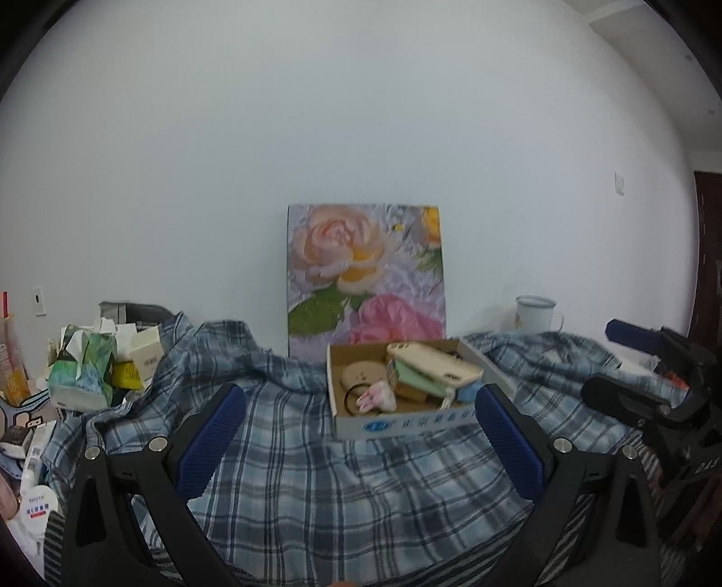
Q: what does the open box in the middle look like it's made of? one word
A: cardboard
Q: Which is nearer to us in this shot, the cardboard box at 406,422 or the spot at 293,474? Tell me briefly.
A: That would be the spot at 293,474.
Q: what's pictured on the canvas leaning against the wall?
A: big pink and peach flowers
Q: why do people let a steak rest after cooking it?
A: resting lets the juices settle back into the meat so less runs out when you cut it.
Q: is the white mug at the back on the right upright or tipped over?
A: standing upright
